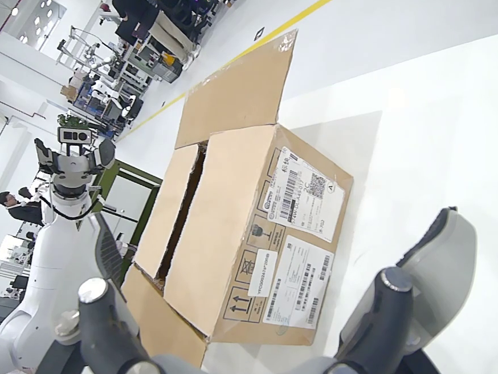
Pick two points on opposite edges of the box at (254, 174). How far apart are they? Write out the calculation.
Physical span ≈ 34.3 cm
Endpoints: (212, 341), (290, 32)
Span in pixels = √((290 − 212)² + (341 − 32)²) = 319 px
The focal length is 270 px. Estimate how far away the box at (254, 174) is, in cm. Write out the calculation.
Depth = focal length × physical span ÷ span in pixels = 270 × 34.3 ÷ 319 = 29.0 cm
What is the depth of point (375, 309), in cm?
6.8
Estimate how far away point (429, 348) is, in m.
0.248
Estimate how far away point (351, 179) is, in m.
0.382
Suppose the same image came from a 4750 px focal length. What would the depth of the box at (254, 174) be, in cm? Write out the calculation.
Depth = focal length × physical span ÷ span in pixels = 4750 × 34.3 ÷ 319 = 510.7 cm
